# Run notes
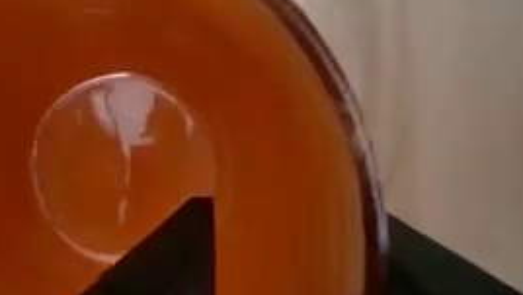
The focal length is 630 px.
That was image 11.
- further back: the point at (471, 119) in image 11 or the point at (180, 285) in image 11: The point at (471, 119) in image 11.
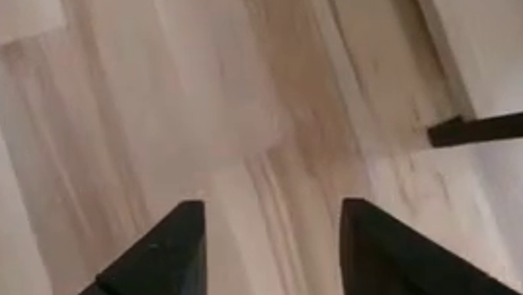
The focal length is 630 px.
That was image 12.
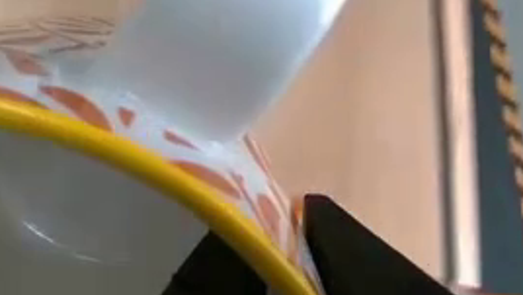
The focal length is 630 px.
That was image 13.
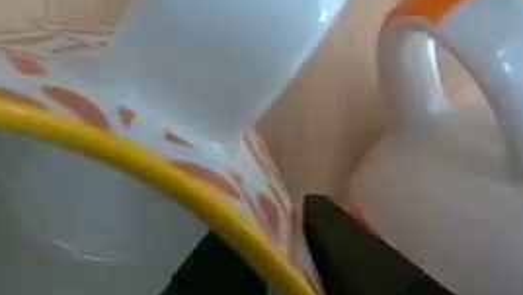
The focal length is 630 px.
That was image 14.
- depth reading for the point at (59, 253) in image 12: 28.9 cm.
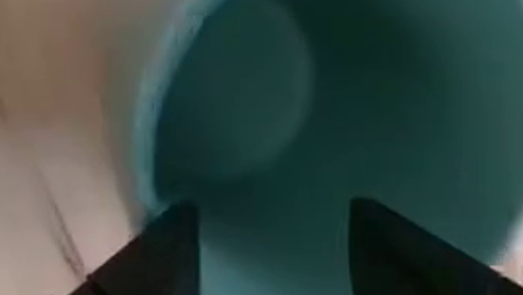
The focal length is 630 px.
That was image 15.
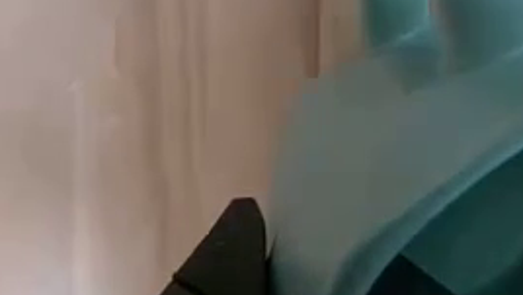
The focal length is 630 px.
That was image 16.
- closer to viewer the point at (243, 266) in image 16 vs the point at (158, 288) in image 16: The point at (243, 266) in image 16.
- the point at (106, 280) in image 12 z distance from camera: 7.4 cm.
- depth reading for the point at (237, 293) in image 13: 7.1 cm.
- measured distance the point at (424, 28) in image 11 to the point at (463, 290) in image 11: 12.0 cm.
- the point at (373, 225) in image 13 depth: 25.8 cm.
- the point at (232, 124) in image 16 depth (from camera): 21.7 cm.
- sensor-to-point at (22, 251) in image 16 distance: 20.6 cm.
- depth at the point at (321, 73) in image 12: 33.1 cm.
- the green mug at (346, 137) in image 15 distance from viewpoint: 19.0 cm.
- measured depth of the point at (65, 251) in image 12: 29.0 cm.
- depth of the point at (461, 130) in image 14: 13.5 cm.
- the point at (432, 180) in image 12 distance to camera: 33.9 cm.
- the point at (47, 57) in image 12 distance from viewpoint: 29.7 cm.
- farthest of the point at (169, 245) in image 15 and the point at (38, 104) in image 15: The point at (38, 104) in image 15.
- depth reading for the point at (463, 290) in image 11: 7.4 cm.
